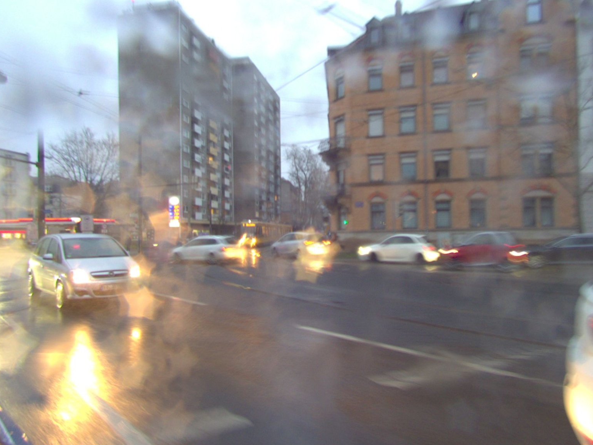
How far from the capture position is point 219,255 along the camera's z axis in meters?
20.1

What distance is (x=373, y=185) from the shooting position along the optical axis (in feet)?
95.4

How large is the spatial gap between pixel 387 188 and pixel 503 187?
783 cm

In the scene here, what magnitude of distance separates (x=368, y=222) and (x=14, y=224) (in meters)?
64.4

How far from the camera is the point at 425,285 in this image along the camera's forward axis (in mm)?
10852

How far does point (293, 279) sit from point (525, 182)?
21.0 m

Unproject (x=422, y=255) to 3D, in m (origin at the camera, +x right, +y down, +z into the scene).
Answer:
(6.00, 1.51, 18.19)

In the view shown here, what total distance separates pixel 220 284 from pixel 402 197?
19.5 m

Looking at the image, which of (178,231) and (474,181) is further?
(178,231)

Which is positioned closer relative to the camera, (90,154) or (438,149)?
(438,149)

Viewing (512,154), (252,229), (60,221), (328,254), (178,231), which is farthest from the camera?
(178,231)

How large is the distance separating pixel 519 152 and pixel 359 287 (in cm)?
2157

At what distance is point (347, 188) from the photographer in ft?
98.3

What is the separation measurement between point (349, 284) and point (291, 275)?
3741 mm

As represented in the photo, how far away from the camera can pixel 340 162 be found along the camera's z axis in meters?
30.7

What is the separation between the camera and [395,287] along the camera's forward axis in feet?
34.7

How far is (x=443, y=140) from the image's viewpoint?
27760 millimetres

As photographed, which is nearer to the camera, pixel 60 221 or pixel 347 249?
pixel 347 249

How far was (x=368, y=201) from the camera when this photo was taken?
29166 mm

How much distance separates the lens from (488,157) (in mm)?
26890

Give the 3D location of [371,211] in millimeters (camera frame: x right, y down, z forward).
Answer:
(5677, -773, 29292)

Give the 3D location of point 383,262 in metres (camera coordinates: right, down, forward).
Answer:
(4.33, 1.95, 19.07)

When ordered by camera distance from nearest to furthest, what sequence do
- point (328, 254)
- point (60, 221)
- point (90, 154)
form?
point (328, 254), point (90, 154), point (60, 221)
